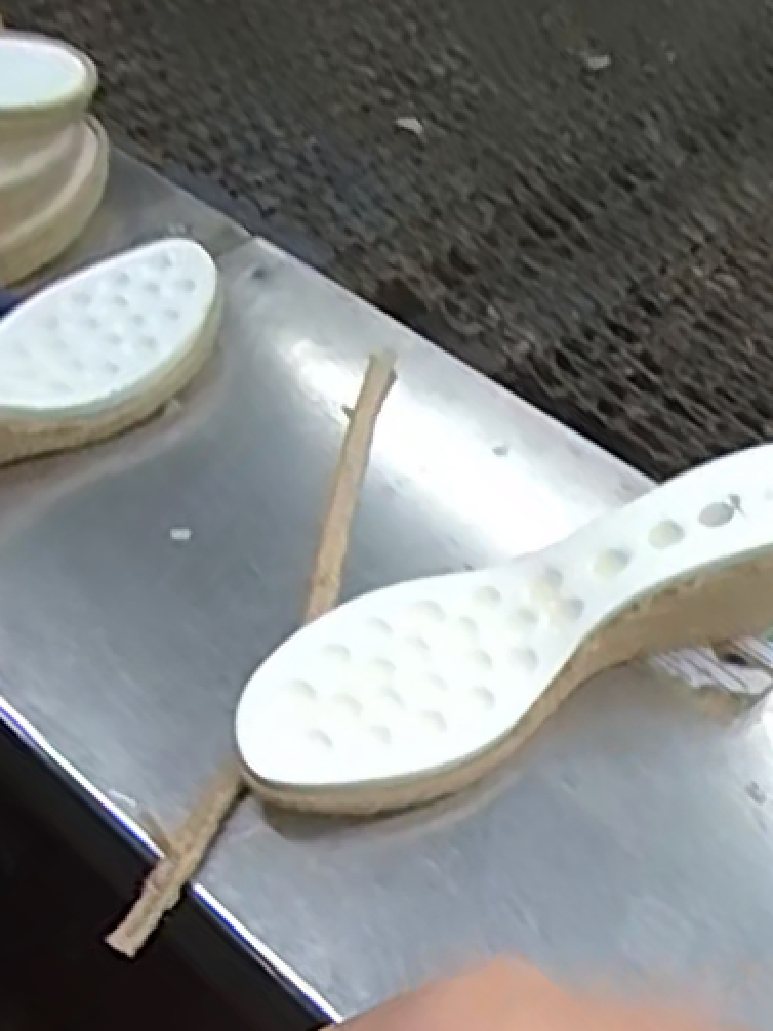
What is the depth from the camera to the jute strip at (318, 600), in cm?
47.9
